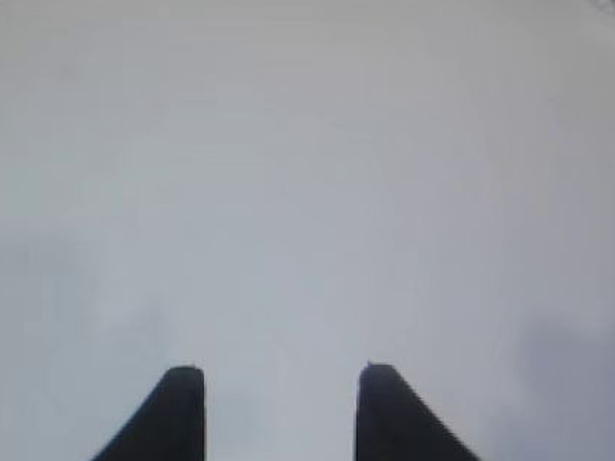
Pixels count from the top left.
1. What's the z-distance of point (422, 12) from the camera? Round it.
16 in.
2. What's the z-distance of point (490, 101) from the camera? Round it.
15 in.
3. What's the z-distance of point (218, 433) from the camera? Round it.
13 in.
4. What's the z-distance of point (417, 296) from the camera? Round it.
13 in.
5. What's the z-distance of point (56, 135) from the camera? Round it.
16 in.
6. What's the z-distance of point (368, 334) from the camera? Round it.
13 in.
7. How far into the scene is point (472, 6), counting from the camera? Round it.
16 in.
